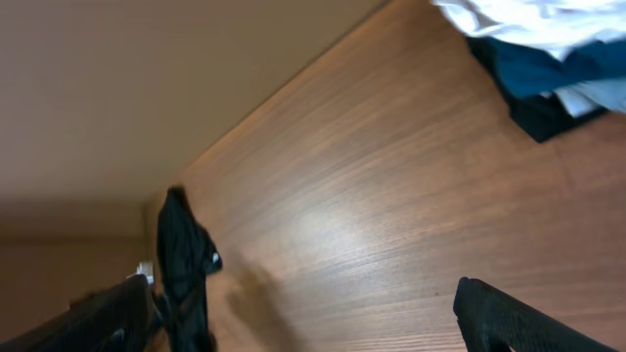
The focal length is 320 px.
the black garment @ <538, 112> distance along gripper axis (inches) = 11.2
sideways and up-down end effector shift to the white fabric @ <553, 25> (inches; count right and down as positive) = [8.8, -3.0]
the black garment @ <538, 112> left-right relation to gripper = right
axial distance tip to the white fabric @ <553, 25> (inches) = 9.9
